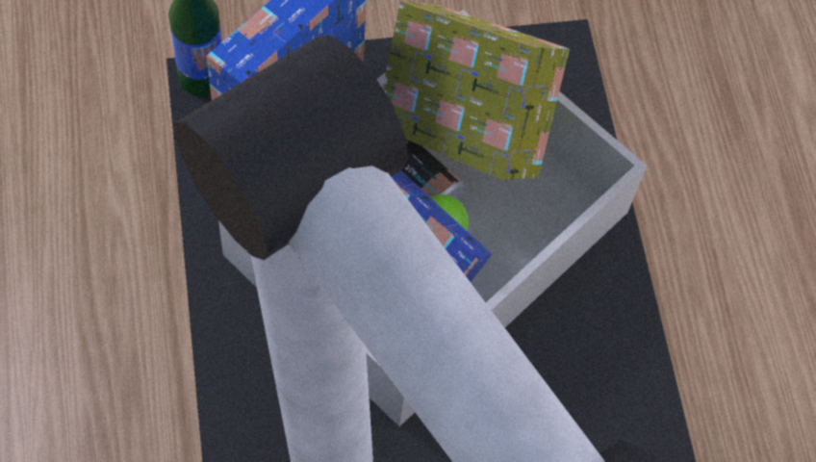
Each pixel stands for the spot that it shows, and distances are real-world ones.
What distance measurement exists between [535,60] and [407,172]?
23.1cm

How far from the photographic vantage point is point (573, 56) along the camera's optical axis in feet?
6.19

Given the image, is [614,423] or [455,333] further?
[614,423]

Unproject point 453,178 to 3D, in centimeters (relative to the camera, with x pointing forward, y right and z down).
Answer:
(171.5, 5.4, -6.2)

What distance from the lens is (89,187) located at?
273.0 centimetres

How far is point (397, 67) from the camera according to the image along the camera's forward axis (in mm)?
1698

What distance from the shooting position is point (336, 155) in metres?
0.90

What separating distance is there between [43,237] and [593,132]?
133.3 cm

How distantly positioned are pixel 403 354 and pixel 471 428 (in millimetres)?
63

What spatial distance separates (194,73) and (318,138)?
3.034 ft

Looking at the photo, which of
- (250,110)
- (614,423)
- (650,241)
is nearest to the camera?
(250,110)

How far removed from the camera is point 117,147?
9.092 feet

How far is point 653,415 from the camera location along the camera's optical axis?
1.67 meters

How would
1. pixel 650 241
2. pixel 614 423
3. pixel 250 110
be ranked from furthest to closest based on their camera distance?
pixel 650 241, pixel 614 423, pixel 250 110

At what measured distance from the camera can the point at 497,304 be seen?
159.1 cm

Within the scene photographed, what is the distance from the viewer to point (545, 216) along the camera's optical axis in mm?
1774

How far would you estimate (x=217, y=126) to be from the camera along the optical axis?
2.893 feet

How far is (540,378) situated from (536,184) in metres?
0.88

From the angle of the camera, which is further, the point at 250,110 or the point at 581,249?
the point at 581,249

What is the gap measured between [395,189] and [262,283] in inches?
6.48

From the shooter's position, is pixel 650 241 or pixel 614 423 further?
pixel 650 241

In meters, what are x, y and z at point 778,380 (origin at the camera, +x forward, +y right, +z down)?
(2.633, 0.679, 0.274)

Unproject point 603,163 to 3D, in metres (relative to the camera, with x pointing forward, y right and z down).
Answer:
(1.728, 0.235, -0.081)
